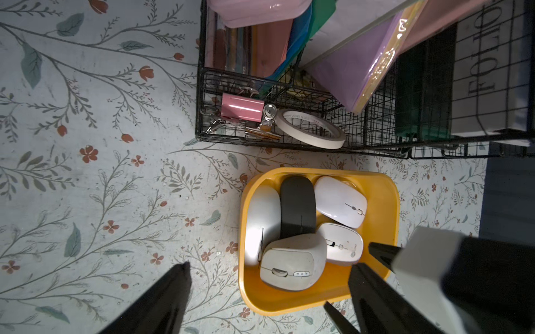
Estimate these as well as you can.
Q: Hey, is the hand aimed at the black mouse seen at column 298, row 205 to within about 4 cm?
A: No
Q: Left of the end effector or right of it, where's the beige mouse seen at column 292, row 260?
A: Hmm, right.
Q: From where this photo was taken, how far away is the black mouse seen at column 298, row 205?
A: Depth: 26.5 cm.
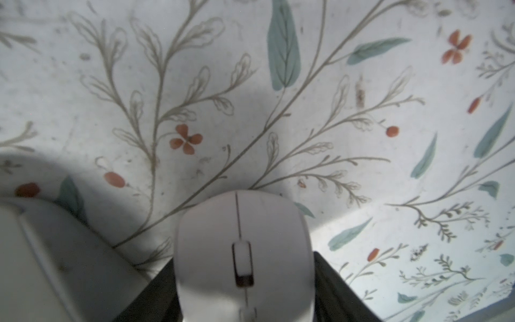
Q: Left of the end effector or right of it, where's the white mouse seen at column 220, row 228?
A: Hmm, left.
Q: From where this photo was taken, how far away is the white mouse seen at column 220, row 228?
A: Depth: 7.4 cm.
